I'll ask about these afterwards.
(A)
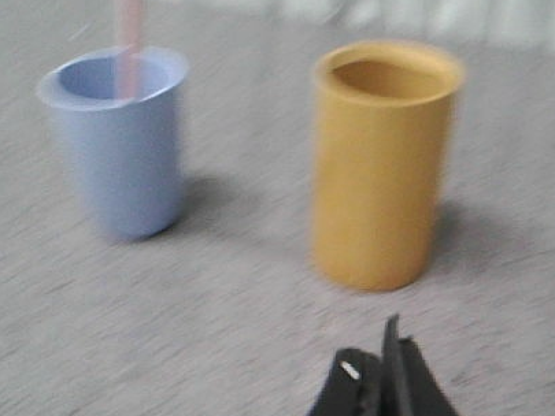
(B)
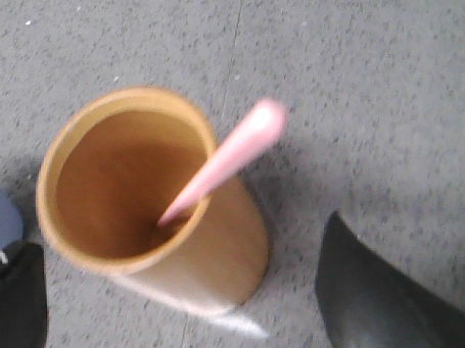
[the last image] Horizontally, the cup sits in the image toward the left.
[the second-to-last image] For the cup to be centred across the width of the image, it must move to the left.
